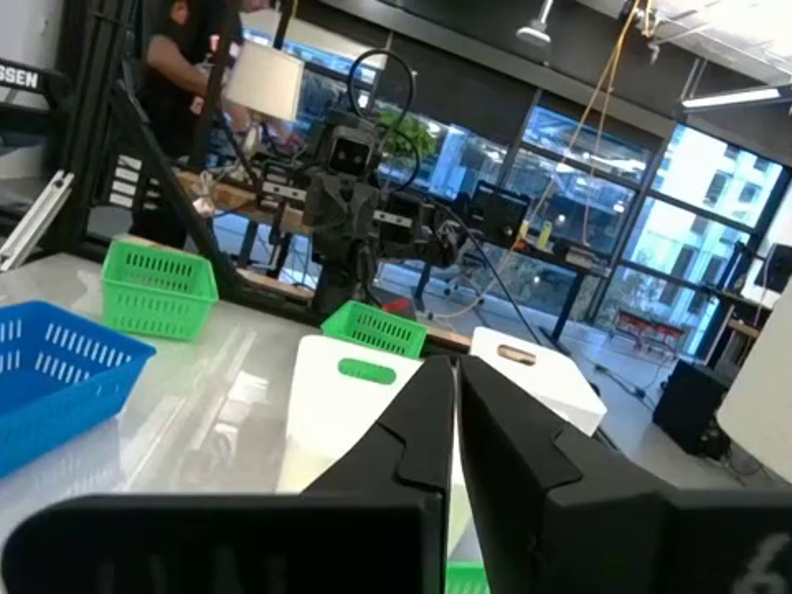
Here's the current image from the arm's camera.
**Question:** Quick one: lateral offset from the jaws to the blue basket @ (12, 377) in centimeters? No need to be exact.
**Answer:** 32 to the left

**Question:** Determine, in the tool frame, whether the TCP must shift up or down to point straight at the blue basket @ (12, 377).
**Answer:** down

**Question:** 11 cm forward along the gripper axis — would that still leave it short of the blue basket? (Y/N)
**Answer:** Y

